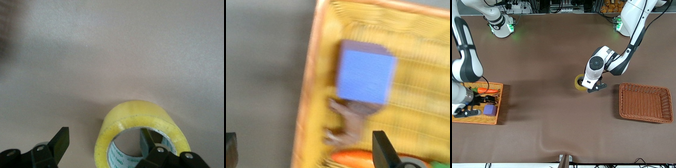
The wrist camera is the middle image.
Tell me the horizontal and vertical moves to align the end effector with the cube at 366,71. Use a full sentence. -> The in-plane displacement between the gripper axis and the cube at 366,71 amounts to 0.065 m right and 0.024 m up.
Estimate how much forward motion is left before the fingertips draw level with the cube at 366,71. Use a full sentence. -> Along the gripper's pointing direction, the cube at 366,71 lies ahead of the fingertips by 0.106 m.
